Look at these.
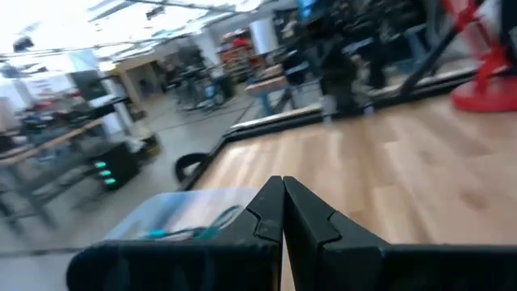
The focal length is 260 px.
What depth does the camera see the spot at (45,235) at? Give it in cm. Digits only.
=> 269
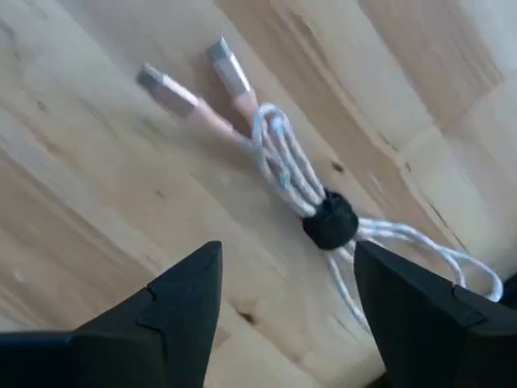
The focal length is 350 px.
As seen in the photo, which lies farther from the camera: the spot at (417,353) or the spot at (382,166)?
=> spot at (382,166)
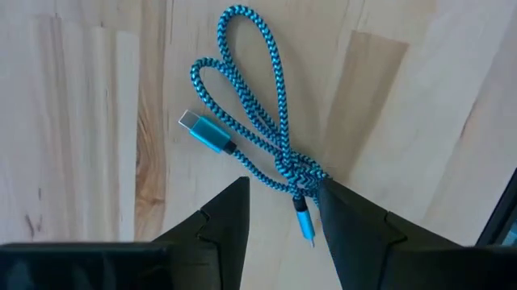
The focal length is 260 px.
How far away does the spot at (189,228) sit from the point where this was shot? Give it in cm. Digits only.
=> 6
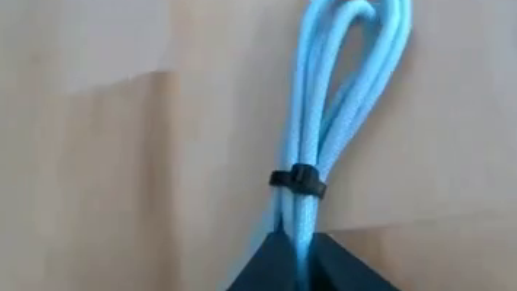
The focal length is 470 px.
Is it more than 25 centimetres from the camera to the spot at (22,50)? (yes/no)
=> No.
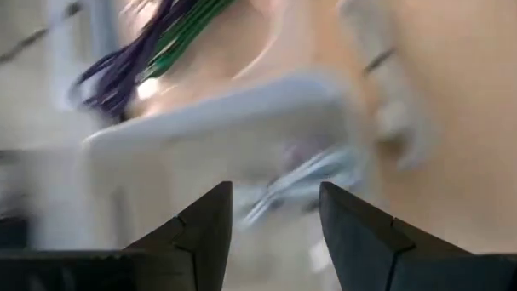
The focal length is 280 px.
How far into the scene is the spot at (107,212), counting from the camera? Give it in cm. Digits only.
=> 22
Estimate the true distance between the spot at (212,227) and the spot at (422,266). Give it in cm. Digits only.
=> 5
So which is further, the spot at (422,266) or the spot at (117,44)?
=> spot at (117,44)
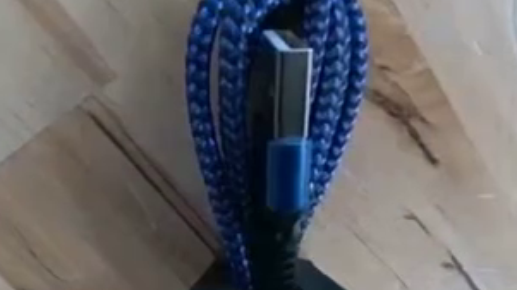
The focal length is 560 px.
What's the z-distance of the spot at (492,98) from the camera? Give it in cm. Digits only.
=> 9
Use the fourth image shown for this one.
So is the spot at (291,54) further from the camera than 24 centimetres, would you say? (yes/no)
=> No.
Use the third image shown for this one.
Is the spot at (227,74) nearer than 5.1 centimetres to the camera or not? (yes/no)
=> No.
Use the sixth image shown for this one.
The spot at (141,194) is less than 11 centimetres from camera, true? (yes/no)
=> Yes.
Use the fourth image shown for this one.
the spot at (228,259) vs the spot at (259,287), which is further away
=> spot at (228,259)
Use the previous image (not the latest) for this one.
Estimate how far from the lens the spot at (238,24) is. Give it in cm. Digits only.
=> 23
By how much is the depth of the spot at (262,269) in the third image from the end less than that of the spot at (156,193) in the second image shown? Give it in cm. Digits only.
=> 7
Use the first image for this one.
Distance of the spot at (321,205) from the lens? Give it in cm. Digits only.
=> 8
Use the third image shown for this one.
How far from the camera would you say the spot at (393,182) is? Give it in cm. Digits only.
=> 16
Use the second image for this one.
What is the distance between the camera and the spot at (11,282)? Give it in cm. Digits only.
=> 16
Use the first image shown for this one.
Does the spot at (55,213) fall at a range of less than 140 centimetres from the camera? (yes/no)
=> No.
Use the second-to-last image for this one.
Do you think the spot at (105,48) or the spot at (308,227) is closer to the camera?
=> spot at (308,227)
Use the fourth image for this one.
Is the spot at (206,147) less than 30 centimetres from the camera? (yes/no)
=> Yes.
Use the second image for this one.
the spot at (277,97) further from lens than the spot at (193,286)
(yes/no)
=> Yes.
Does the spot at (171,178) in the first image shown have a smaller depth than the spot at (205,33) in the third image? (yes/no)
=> No.
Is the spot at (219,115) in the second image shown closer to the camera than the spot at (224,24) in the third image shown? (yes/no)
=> No.
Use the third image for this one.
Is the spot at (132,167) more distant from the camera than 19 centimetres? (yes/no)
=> No.
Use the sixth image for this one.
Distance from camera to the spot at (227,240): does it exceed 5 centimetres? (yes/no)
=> Yes.
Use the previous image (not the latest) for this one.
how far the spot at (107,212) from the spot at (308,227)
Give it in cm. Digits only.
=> 16
